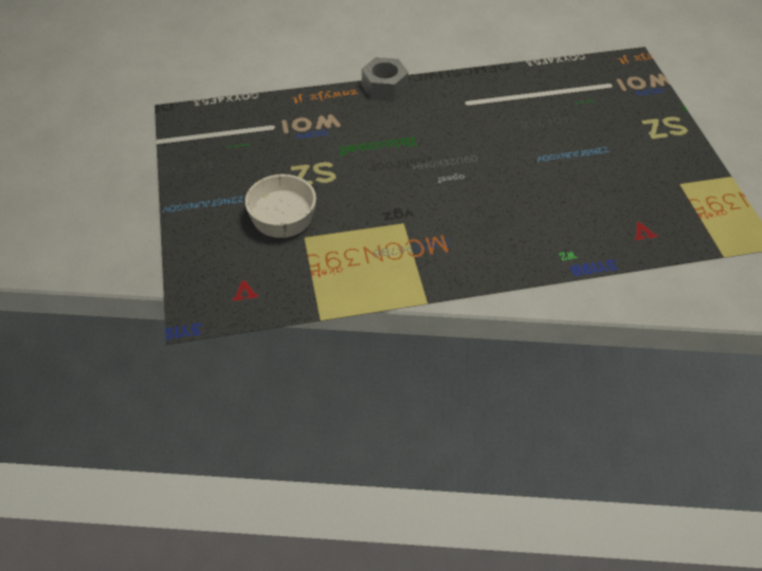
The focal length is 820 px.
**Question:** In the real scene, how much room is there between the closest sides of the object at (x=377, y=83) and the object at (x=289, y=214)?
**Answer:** Around 14 centimeters

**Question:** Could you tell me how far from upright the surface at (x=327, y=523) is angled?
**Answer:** Around 90°

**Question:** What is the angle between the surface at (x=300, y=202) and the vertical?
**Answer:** Around 89°

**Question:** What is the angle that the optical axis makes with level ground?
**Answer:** Around 51°

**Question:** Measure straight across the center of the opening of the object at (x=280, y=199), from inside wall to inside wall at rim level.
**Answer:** Around 5 centimeters

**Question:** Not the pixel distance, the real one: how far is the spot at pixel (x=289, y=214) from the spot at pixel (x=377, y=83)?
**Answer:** Around 17 centimeters

